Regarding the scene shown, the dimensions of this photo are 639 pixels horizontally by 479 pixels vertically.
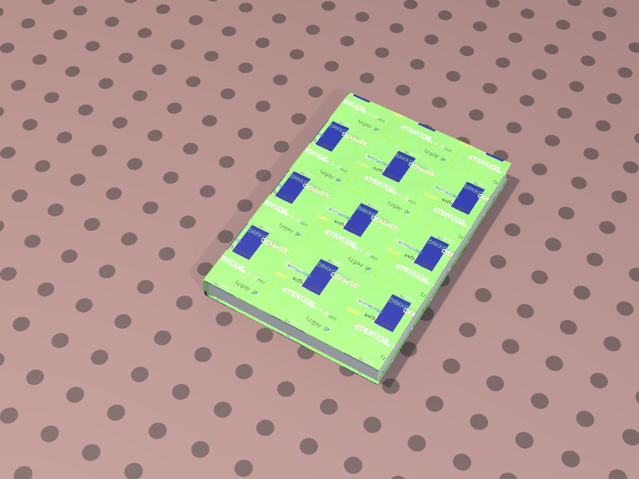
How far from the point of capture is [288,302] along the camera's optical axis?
761mm

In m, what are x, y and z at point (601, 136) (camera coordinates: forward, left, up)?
(0.871, -0.212, 0.078)

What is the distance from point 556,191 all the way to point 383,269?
15.4 cm

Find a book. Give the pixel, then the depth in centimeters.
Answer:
(359, 235), 79.3 centimeters

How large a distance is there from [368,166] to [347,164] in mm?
15

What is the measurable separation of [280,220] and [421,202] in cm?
9.9

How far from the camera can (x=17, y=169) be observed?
0.849m

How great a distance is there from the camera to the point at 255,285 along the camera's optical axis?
2.523 ft

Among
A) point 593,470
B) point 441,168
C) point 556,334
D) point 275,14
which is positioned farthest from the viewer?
point 275,14

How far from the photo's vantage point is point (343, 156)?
83.3cm

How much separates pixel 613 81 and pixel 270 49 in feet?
0.888

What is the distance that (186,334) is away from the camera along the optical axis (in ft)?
2.523

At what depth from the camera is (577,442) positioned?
0.726 meters

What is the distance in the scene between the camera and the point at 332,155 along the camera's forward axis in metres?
0.834

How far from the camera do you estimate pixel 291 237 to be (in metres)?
0.792

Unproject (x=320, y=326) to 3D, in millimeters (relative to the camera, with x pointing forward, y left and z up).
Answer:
(751, -1, -56)

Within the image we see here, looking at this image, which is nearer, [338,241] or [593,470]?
[593,470]

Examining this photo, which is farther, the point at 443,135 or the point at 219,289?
the point at 443,135
